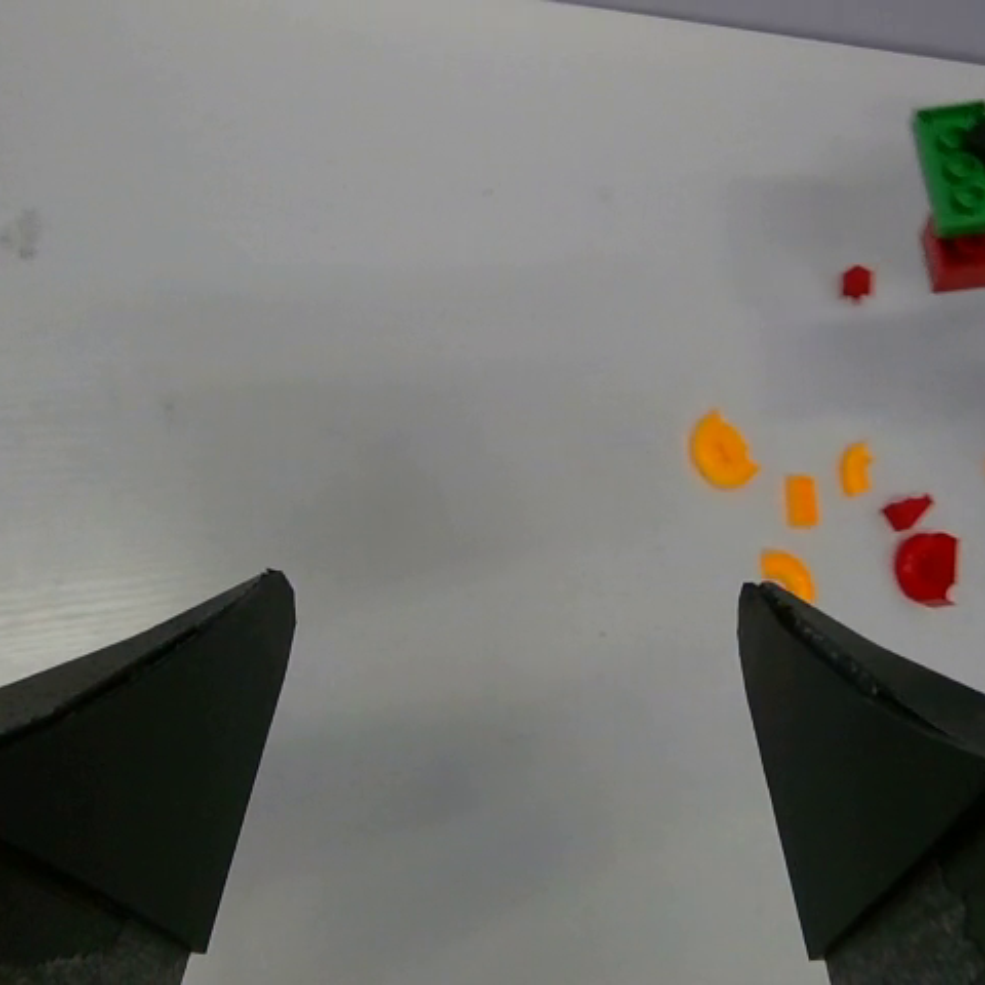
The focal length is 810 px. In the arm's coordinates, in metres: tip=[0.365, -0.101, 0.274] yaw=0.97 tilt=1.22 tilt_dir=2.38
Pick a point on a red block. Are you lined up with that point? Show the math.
Red block: pixel (961, 261)
Spot straight below the gripper: (313, 683)
Offset right in the picture ≈ 0.233 m
Offset up in the picture ≈ 0.177 m
Picture right, in the arm's axes = (cos(yaw), sin(yaw)) = (cos(0.97), sin(0.97)) = (0.565, 0.825)
Picture up, in the arm's axes = (-sin(yaw), cos(yaw)) = (-0.825, 0.565)
Move = offset right × picture right + offset up × picture up = 0.233 × (0.565, 0.825) + 0.177 × (-0.825, 0.565) = (-0.014, 0.292) m
Goal = tip + move = (0.365, -0.101) + (-0.014, 0.292) = (0.351, 0.191) m
Distance to move = √((-0.014)² + 0.292²) = 0.292 m
Lined up (within 0.02 m)? 0.292 ≥ 0.02, so no
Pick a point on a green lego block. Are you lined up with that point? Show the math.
Green lego block: pixel (973, 195)
Spot straight below the gripper: (313, 683)
Offset right in the picture ≈ 0.234 m
Offset up in the picture ≈ 0.204 m
Picture right, in the arm's axes = (cos(yaw), sin(yaw)) = (cos(0.97), sin(0.97)) = (0.565, 0.825)
Picture up, in the arm's axes = (-sin(yaw), cos(yaw)) = (-0.825, 0.565)
Move = offset right × picture right + offset up × picture up = 0.234 × (0.565, 0.825) + 0.204 × (-0.825, 0.565) = (-0.036, 0.308) m
Goal = tip + move = (0.365, -0.101) + (-0.036, 0.308) = (0.329, 0.207) m
Distance to move = √((-0.036)² + 0.308²) = 0.310 m
Lined up (within 0.02 m)? 0.310 ≥ 0.02, so no
